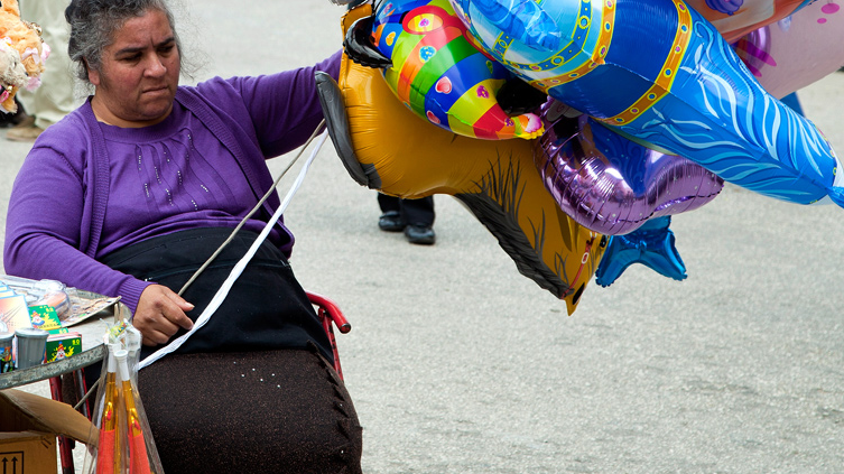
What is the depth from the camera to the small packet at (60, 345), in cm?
572.3
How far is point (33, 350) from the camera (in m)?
5.678
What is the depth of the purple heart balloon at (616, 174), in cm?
597.9
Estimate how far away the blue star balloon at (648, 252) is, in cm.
628.1
